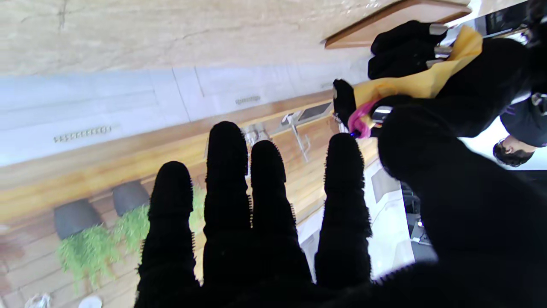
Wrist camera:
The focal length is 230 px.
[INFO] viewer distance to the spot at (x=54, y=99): 36 centimeters.
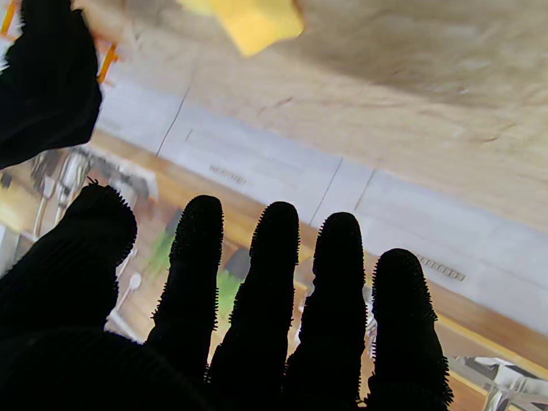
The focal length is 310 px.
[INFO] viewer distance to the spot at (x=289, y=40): 21 centimeters.
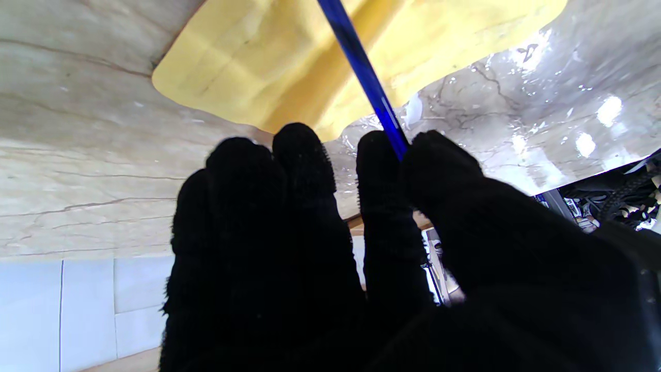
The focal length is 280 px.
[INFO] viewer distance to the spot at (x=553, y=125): 28 centimeters.
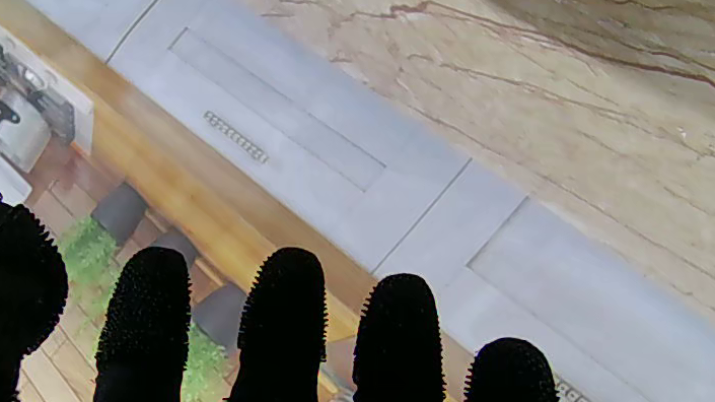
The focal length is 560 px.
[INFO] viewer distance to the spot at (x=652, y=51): 21 centimeters.
